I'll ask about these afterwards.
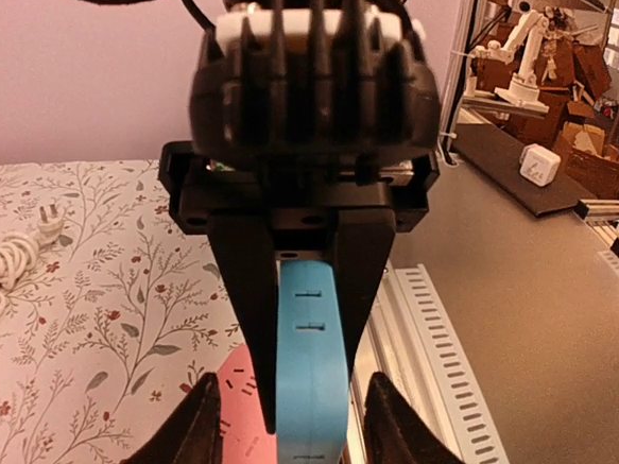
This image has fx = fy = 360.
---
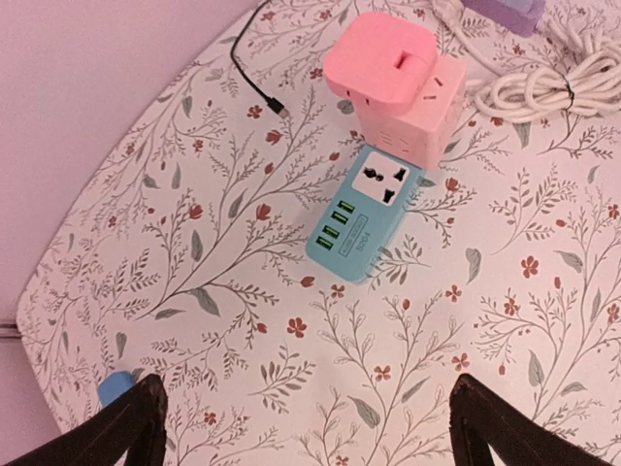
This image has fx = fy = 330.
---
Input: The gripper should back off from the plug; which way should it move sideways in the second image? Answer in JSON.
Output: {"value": "left"}
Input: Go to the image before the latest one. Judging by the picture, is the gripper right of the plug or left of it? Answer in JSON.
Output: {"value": "right"}
